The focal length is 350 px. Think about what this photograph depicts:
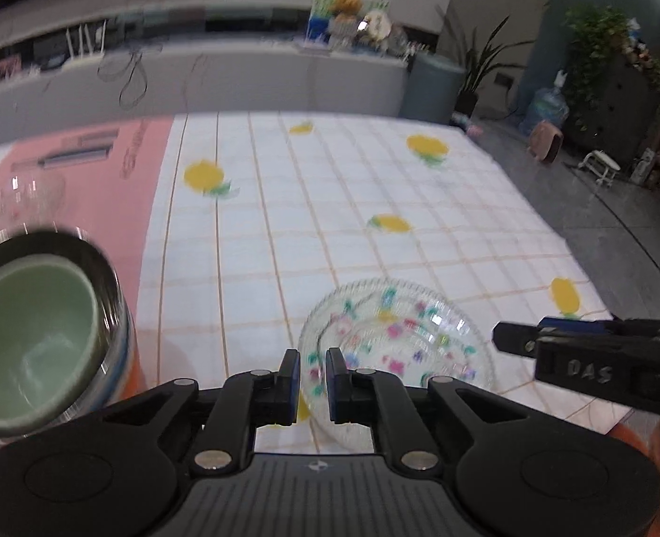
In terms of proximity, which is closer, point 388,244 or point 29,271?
point 29,271

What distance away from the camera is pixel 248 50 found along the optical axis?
4.029ft

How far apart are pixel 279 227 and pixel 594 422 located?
36.5 centimetres

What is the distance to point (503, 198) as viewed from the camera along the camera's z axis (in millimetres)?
479

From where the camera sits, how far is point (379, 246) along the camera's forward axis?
1.138 feet

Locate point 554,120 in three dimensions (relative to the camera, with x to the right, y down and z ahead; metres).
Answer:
(1.491, -0.974, 1.827)

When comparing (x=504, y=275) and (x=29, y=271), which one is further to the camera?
(x=504, y=275)

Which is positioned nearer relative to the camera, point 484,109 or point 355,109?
point 355,109

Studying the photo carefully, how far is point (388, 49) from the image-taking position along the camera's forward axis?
4.845 feet

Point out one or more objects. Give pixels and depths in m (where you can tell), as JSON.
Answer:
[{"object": "small clear glass bowl", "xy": [32, 194]}, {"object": "clear glass plate", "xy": [395, 335]}, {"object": "pink mat", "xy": [94, 222], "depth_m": 0.301}]

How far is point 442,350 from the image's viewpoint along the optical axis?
26.6cm

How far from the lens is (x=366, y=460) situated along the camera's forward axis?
6.0 cm

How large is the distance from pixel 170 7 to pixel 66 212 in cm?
144.8

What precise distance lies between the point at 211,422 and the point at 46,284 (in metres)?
0.154

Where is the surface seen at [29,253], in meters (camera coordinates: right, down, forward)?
(-0.171, -0.009, 0.146)

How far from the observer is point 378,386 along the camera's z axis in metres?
0.095

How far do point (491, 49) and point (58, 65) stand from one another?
2.143 m

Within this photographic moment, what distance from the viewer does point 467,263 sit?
356 mm
